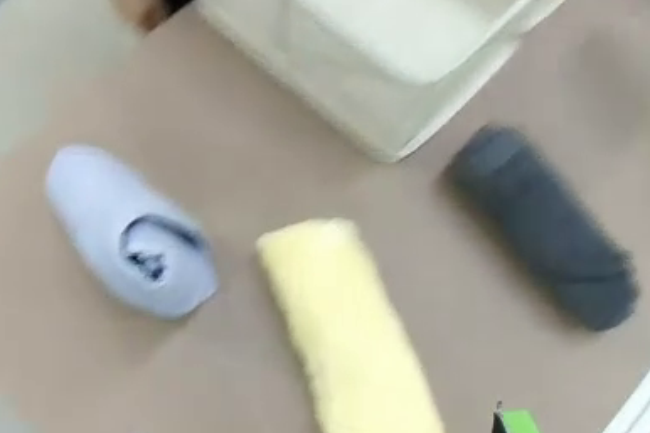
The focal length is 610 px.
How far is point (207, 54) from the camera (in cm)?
59.5
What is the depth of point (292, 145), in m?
0.569
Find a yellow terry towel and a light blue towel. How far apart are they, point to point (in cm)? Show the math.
Yellow terry towel: pixel (374, 406), depth ≈ 44.5 cm
Light blue towel: pixel (143, 246), depth ≈ 37.1 cm
Gap in the image plane ≈ 19.6 cm
Depth gap = 44.5 − 37.1 = 7.4 cm
Total distance = √(gap in the image plane² + depth gap²) = √(19.6² + 7.4²) = 21.0 cm
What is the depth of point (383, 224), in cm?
54.8
